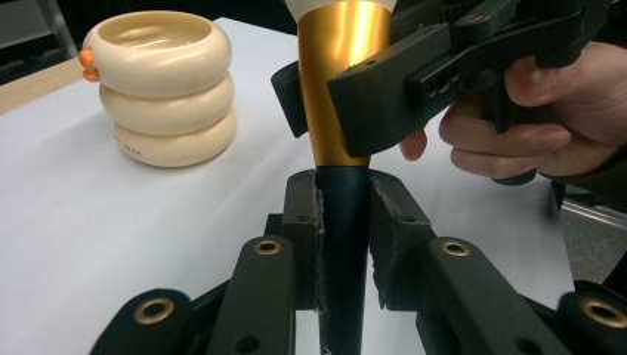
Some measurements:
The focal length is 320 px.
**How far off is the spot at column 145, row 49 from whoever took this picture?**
About 20.9 cm.

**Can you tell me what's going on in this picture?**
Two black grippers, one of them held by a person's hand, are gripping a brush with a gold and dark handle above a white table, with a cream-coloured ringed cup standing nearby.

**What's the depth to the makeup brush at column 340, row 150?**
About 8.6 cm.

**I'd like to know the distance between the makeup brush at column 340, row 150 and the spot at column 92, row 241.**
About 21.0 cm.

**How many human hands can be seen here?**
There is one human hand in view.

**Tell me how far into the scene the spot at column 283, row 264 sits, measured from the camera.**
About 6.3 cm.

